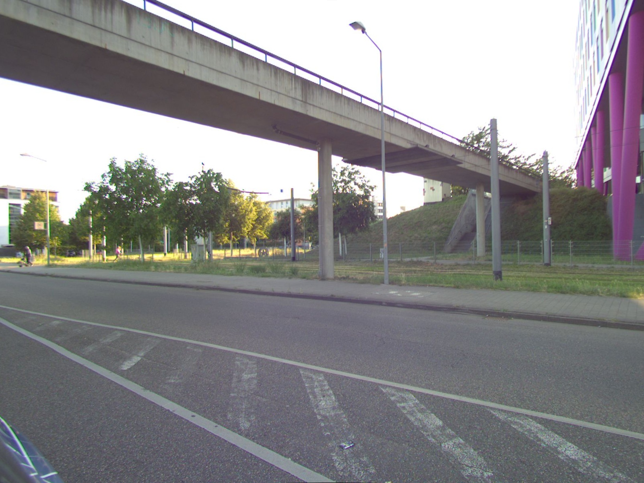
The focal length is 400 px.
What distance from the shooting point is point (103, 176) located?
27904 mm

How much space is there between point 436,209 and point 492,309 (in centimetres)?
3648

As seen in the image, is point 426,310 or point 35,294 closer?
point 426,310

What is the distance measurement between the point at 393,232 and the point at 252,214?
73.2 ft

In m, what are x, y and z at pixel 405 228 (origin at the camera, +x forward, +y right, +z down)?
(43.34, 9.16, -1.43)

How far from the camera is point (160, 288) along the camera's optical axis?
52.9ft

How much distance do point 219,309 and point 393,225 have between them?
36.6 meters

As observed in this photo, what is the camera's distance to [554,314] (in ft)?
26.8

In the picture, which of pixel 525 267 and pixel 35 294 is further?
pixel 525 267

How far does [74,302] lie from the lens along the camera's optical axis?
11.5 metres

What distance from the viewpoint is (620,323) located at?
7.40 metres

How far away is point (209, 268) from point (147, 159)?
39.2 ft

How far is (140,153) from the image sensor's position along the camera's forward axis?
92.1 ft

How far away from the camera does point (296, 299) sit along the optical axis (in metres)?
12.4

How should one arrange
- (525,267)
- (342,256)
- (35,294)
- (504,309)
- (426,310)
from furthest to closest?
(342,256) > (525,267) > (35,294) > (426,310) > (504,309)

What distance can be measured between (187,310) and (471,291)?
8005 millimetres

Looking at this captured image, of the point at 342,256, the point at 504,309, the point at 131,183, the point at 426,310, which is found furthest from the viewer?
the point at 342,256

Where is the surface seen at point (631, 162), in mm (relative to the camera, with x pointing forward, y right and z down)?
(21186, 16742, -4158)

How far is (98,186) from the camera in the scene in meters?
28.9

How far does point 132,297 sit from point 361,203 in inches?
952

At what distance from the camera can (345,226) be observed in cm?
3723

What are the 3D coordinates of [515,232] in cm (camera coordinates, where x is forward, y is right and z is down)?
(3404, 1665, -72)

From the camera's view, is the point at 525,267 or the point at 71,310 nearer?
the point at 71,310
